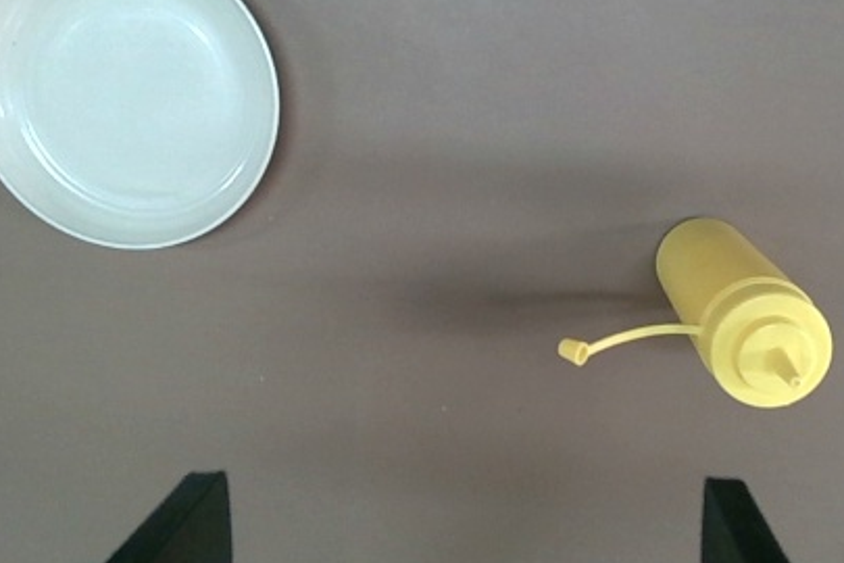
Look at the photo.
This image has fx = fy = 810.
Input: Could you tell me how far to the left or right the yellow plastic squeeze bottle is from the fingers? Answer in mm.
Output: Right: 126 millimetres.
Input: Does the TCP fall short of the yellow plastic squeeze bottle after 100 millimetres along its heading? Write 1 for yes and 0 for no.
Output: 1
